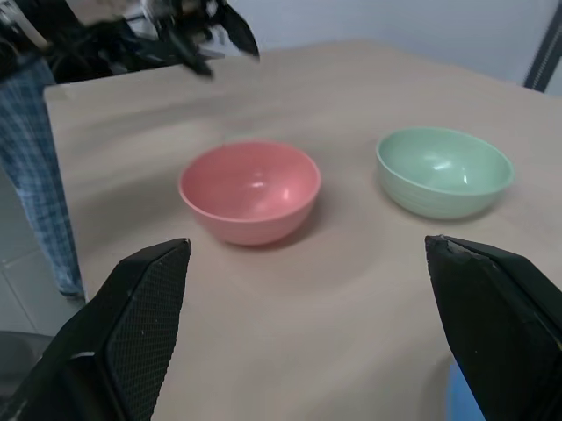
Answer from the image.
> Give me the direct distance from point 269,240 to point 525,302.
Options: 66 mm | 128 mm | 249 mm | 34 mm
249 mm
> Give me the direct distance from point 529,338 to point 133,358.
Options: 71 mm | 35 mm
71 mm
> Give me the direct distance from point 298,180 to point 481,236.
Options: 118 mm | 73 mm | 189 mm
189 mm
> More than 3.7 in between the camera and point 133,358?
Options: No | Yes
No
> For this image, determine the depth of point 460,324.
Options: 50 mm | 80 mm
80 mm
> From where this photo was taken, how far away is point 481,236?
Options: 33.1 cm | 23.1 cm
33.1 cm
